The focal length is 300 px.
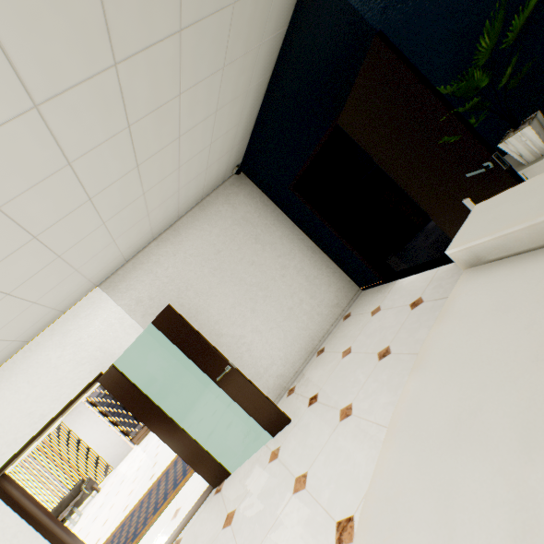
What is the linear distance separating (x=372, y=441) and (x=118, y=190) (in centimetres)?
304

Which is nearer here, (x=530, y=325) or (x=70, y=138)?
(x=530, y=325)

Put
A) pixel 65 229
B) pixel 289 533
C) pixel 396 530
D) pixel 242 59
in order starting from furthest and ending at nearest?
1. pixel 242 59
2. pixel 65 229
3. pixel 289 533
4. pixel 396 530

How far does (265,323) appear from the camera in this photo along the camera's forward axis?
4.56m

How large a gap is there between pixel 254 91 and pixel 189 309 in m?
2.91

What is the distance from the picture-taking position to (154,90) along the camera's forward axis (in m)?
2.09

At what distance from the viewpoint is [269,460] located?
129 inches

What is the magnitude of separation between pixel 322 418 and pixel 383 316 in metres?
1.52

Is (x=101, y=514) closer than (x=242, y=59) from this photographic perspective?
No

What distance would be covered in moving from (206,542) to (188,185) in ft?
13.3

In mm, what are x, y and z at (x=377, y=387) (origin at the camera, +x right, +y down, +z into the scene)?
(999, 1104, 2808)

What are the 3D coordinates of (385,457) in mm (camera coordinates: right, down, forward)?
(252, 414, 654)

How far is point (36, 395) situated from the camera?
3.48 m

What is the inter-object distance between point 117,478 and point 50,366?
9.05m

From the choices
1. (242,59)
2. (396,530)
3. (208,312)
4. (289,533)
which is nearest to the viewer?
(396,530)

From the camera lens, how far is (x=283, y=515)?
244 centimetres

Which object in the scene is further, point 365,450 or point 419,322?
point 419,322

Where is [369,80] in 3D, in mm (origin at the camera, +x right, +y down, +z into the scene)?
(699, -1378, 2185)

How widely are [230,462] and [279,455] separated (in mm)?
1127

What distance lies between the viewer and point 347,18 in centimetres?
253

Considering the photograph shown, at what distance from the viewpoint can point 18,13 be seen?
1.17m

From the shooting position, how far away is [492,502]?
1.46 feet

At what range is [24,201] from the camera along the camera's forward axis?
1888 mm
